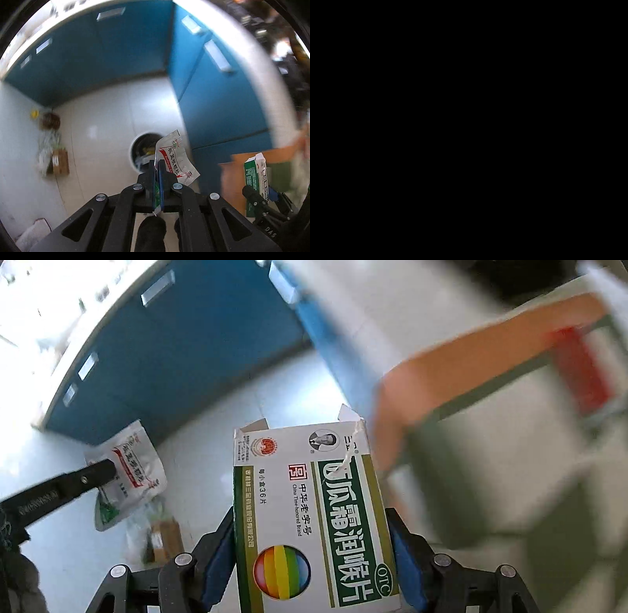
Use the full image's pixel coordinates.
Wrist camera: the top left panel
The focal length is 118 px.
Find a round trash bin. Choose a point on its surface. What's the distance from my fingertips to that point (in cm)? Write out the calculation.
Where the fingertips would meet: at (154, 162), depth ≈ 13.1 cm
Round trash bin: at (142, 144), depth ≈ 74.1 cm
Forward = object depth - fingertip depth = 74.1 - 13.1 = 61.0 cm
Right of the fingertips ≈ -7.6 cm
Down from the fingertips ≈ 4.2 cm
Distance = sqrt(forward^2 + right^2 + down^2) = sqrt(61.0^2 + (-7.6)^2 + 4.2^2) = 61.6 cm
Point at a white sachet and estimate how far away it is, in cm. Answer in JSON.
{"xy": [174, 157], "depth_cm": 13.3}
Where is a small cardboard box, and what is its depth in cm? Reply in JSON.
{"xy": [59, 162], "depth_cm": 69.8}
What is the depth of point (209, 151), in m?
0.500
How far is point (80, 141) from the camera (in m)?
0.867
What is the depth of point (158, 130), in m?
0.916
